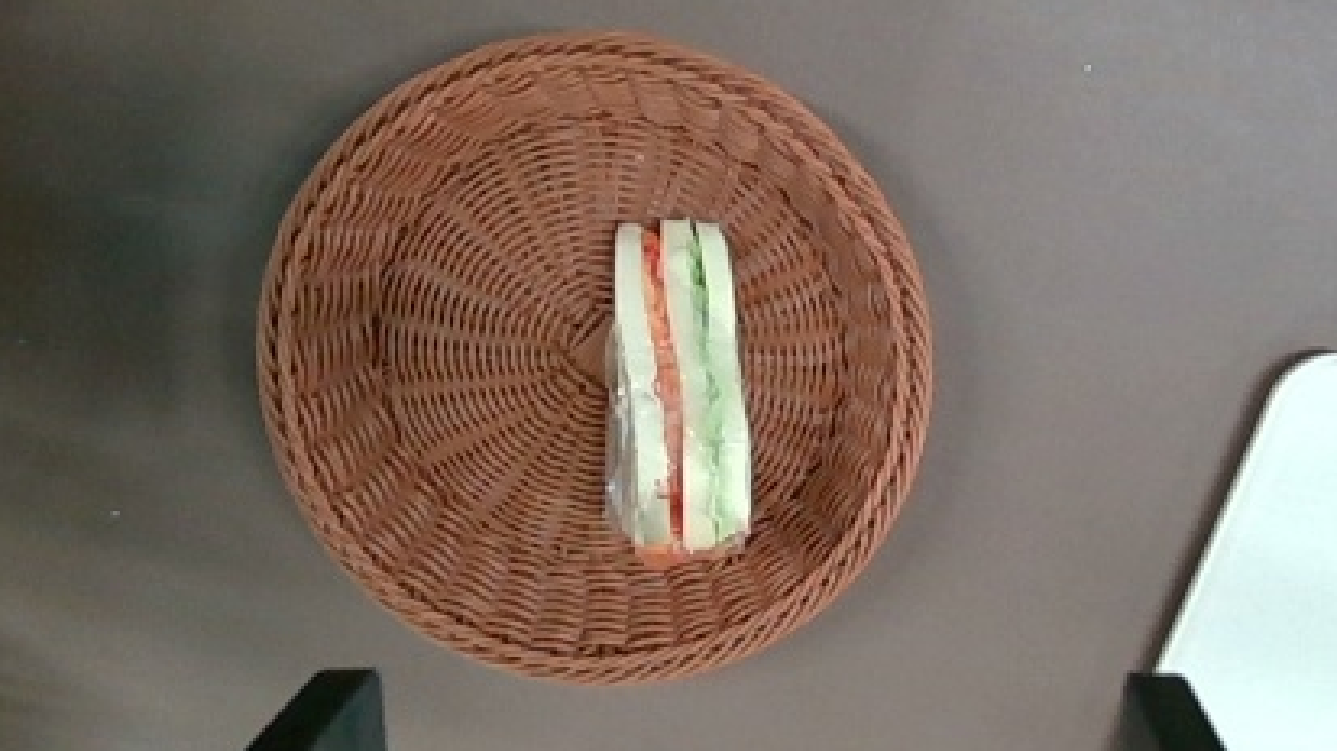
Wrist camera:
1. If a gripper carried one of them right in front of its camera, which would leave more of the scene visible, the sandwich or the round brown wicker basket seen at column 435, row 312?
The sandwich
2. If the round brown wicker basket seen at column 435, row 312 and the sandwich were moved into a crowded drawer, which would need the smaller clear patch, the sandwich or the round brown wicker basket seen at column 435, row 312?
The sandwich
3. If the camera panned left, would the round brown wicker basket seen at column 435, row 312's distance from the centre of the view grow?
No
